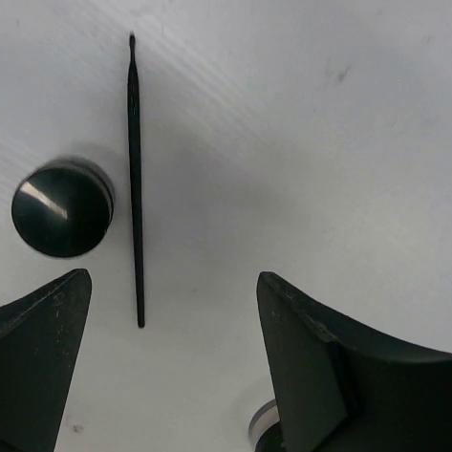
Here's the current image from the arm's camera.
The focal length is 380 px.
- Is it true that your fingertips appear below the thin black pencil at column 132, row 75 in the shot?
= yes
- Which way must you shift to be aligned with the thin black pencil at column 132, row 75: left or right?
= left
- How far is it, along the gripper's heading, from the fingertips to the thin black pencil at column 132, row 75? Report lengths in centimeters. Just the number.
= 9
